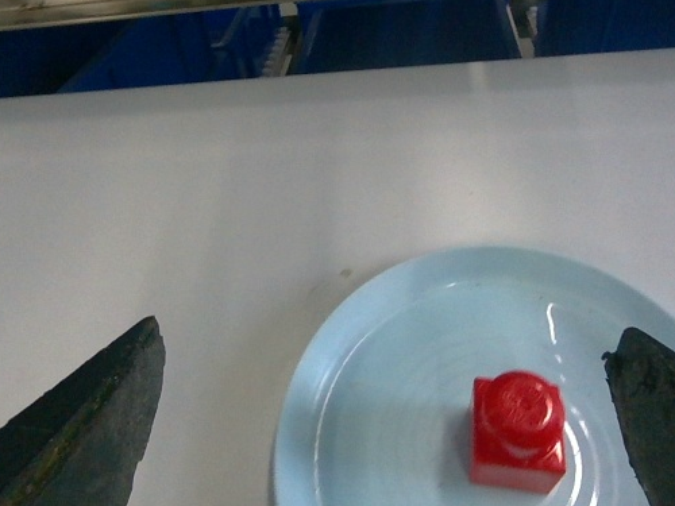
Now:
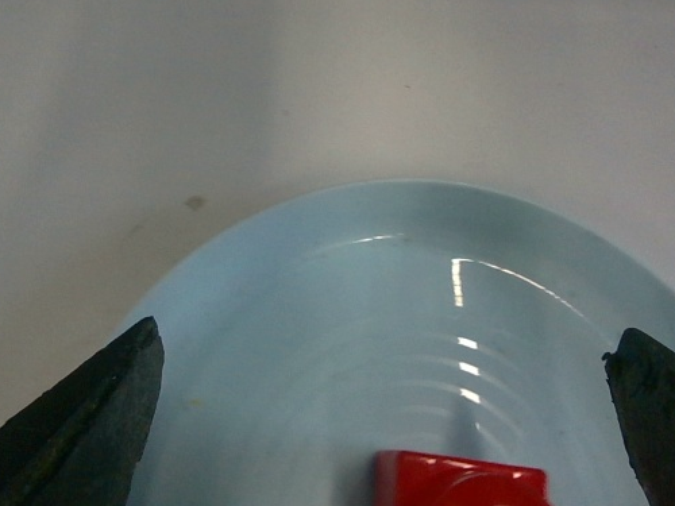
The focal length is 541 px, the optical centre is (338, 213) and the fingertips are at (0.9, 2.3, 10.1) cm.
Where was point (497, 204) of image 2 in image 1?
[533, 256]
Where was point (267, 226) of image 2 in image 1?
[391, 279]
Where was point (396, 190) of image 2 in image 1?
[465, 253]
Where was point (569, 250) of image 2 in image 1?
[584, 282]
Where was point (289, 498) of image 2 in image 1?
[418, 436]
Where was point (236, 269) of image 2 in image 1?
[374, 307]
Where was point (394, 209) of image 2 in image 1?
[466, 265]
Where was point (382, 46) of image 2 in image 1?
[452, 170]
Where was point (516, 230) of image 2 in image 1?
[548, 271]
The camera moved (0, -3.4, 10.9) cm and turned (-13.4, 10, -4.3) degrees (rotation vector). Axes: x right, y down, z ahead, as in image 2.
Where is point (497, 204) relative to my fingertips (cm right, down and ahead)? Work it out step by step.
Same point in image 1: (533, 256)
Lens distortion: small
Corrected for the turn = (533, 256) rotated by (13.4, -10, 4.3) degrees = (433, 140)
Disparity in x = 433 − 497 = -64 px
Pixels from centre = 433 − 338 = 95 px
Depth = (focal length × move right − pixels from centre × move ahead) / disparity = (541 × 0 − 95 × 10.9) / (-64) = (0 − 1035.5) / (-64) = -1035.5 / (-64) = 16.2 cm
Right of the camera = (x − centre x) × depth / focal length = (497 − 338) × 16.2 / 541 = 4.8 cm
Down from the camera = (y − centre y) × depth / focal length = (204 − 213) × 16.2 / 541 = -0.3 cm
Offset = (right, down, depth) − fingertips = (4.8, -0.3, 16.2) − (0.9, 2.3, 10.1) = (3.9, -2.6, 6.1) cm
Would closing now pinch that exact spot? no
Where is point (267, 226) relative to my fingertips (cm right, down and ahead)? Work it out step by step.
Same point in image 1: (391, 279)
Lens distortion: small
Corrected for the turn = (391, 279) rotated by (13.4, -10, 4.3) degrees = (296, 152)
Disparity in y = 152 − 226 = -74 px
Pixels from centre = 152 − 213 = -61 px
Depth = (focal length × move down − pixels from centre × move ahead) / disparity = (541 × (-3.4) − (-61) × 10.9) / (-74) = (-1839.4 − (-664.9)) / (-74) = -1174.5 / (-74) = 15.9 cm
Right of the camera = (x − centre x) × depth / focal length = (267 − 338) × 15.9 / 541 = -2.1 cm
Down from the camera = (y − centre y) × depth / focal length = (226 − 213) × 15.9 / 541 = 0.4 cm
Offset = (right, down, depth) − fingertips = (-2.1, 0.4, 15.9) − (0.9, 2.3, 10.1) = (-3.0, -1.9, 5.8) cm
Would closing now pinch that exact spot? no
